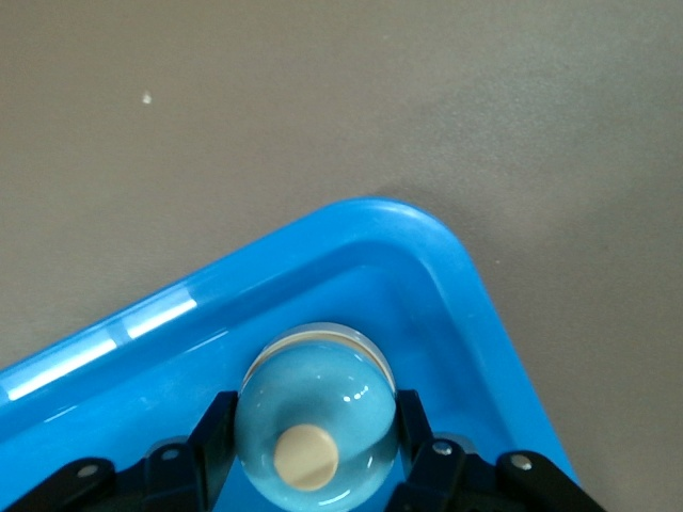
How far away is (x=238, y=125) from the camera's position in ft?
0.55

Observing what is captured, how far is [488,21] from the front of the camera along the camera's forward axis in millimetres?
160

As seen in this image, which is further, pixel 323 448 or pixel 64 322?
pixel 64 322

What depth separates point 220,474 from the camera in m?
0.13

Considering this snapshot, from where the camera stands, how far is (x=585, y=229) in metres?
0.16

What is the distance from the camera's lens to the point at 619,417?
0.548ft

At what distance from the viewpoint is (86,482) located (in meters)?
0.10

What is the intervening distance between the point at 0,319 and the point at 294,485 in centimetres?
14.9

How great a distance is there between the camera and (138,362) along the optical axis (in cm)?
15.9

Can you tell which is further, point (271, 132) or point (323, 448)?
point (271, 132)

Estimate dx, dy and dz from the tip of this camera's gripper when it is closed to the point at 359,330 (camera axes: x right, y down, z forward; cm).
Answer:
(1.7, -3.1, 0.1)

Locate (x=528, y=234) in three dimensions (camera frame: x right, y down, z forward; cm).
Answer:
(7.4, -0.9, 16.4)

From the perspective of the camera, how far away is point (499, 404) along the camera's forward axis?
0.14 metres

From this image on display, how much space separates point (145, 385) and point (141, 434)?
0.02m

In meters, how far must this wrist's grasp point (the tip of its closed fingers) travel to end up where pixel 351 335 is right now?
0.04

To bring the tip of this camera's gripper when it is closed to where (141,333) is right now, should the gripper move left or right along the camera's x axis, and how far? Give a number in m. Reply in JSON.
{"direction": "left", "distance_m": 0.057}

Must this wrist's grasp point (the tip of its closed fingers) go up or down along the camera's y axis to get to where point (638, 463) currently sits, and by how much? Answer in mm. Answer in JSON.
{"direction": "down", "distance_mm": 25}

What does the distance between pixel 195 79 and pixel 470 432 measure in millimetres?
180

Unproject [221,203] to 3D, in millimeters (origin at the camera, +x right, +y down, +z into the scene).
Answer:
(-50, -22, 168)

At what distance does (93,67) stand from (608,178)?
21.2 centimetres

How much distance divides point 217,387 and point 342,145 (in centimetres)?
11.1

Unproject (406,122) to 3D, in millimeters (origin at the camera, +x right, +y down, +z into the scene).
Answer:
(25, -54, 164)

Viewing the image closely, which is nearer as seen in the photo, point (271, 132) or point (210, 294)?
point (210, 294)

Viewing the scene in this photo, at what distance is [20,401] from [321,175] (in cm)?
13.5

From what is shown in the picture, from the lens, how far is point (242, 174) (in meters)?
0.17
